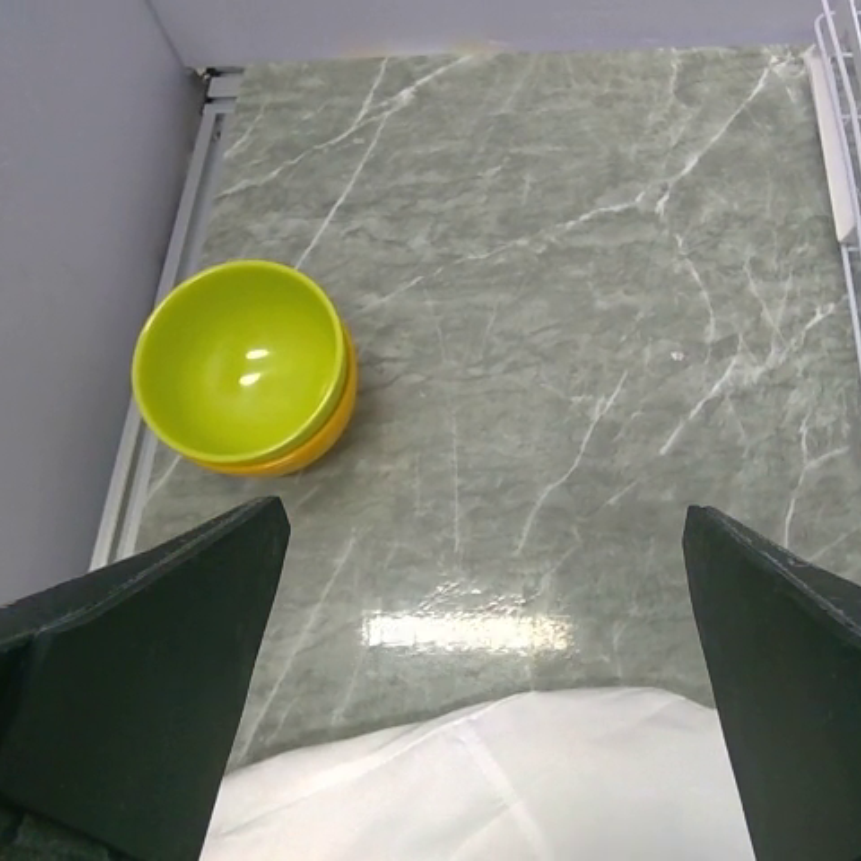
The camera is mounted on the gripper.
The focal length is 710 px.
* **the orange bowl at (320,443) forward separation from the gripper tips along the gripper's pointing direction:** 15 cm
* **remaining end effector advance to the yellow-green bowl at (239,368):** 21 cm
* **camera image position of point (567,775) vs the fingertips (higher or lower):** Lower
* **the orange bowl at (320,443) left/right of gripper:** Left
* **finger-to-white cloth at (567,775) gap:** 22 cm
